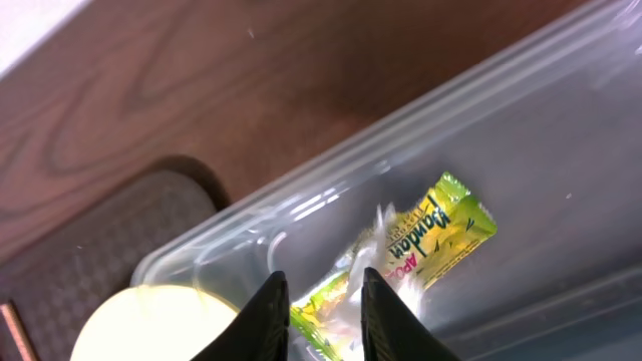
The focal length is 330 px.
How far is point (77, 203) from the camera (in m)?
0.288
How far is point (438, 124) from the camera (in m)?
0.210
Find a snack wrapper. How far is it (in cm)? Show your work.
Pixel: (419, 240)
Edges: (357, 239), (420, 296)
Span in the image = √((420 − 357)² + (296 − 239)²) = 85 px
Physical span ≈ 5.0 cm
Distance from the camera = focal length × physical span / span in the image = 330 × 5.0 / 85 = 19.4 cm
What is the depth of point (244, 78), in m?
0.248
